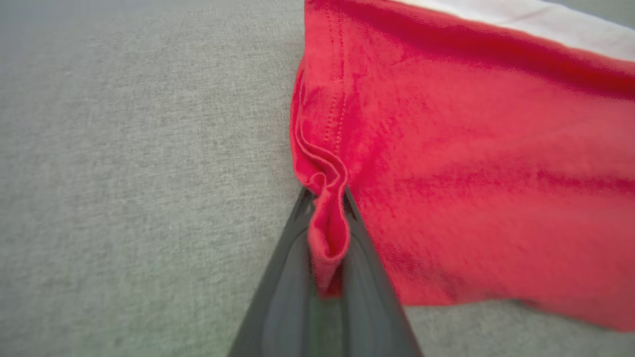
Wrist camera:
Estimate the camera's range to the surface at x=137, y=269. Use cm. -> It's roughly 7.8 cm from the lens.
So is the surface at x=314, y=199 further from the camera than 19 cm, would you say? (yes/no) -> no
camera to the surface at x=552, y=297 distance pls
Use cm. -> The depth is 8.0 cm.
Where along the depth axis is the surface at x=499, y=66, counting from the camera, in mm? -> About 139 mm.
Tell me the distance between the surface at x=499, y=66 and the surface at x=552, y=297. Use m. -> That's roughly 0.125 m.
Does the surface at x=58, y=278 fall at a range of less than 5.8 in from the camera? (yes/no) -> yes
